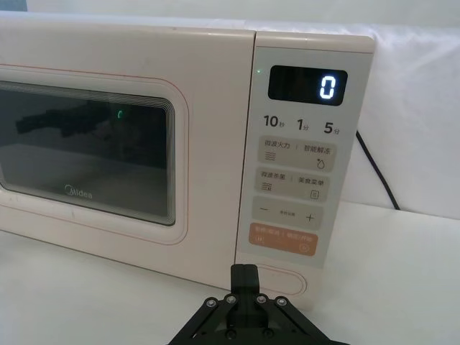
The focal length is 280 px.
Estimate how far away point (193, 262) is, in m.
0.29
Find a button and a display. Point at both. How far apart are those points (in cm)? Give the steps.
Button: pixel (284, 281), depth ≈ 26.4 cm
Display: pixel (308, 85), depth ≈ 20.0 cm
Offset in the image plane ≈ 16.2 cm
Depth offset = 26.4 - 20.0 = 6.4 cm
Distance = sqrt(offset in the image plane^2 + depth offset^2) = sqrt(16.2^2 + 6.4^2) = 17.4 cm
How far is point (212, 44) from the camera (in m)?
0.21
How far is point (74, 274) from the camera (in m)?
0.32
